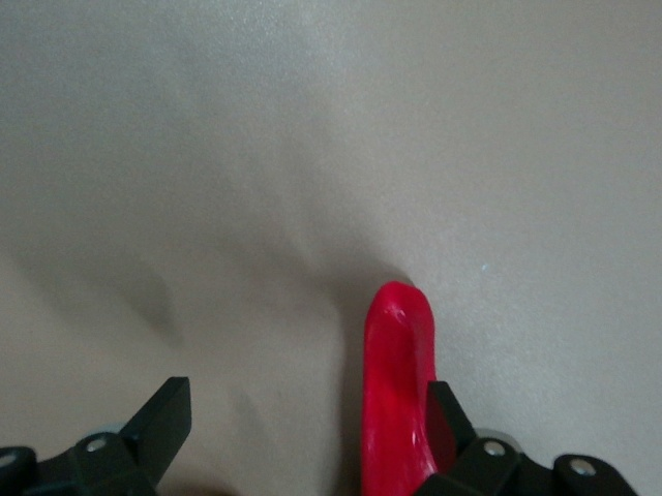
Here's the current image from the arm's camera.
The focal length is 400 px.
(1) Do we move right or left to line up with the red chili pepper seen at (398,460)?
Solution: My answer: right.
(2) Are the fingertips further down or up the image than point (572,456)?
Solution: The fingertips are further up in the image.
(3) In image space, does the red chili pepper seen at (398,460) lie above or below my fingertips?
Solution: In the frame, the red chili pepper seen at (398,460) is below the fingertips.
